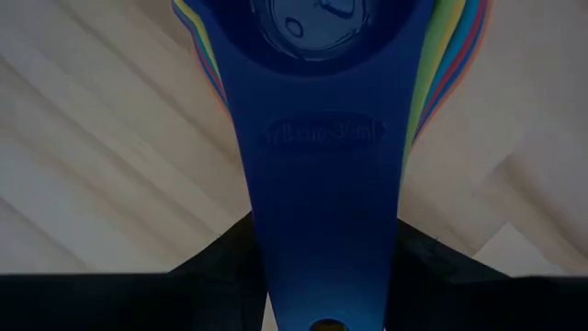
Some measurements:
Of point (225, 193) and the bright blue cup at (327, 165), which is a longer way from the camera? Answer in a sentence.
My answer is point (225, 193).

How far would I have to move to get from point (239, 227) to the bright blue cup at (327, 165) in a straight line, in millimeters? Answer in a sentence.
My estimate is 34 millimeters.

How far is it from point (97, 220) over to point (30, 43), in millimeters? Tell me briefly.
88 millimeters

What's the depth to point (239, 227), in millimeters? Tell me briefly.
81 millimeters or so.

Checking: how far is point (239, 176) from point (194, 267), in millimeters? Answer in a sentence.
I'd say 87 millimeters.

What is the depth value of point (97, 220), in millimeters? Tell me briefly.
Depth: 149 millimeters.

